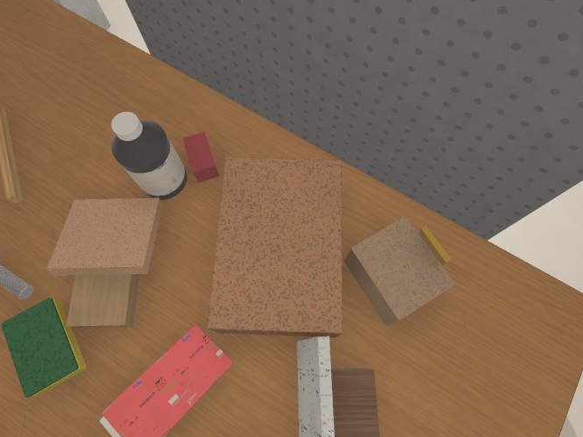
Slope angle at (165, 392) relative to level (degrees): 14
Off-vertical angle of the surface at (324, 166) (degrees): 90
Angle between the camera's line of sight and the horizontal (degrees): 70
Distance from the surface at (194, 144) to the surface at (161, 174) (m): 0.076
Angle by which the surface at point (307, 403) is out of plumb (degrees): 13
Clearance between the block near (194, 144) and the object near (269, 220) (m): 0.023
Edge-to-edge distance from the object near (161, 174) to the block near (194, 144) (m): 0.011
